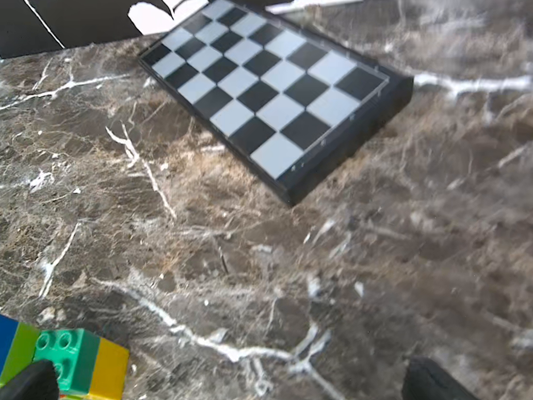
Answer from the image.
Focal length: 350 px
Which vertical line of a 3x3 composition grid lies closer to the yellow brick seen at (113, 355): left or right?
Left

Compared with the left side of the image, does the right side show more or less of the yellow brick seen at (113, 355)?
Less

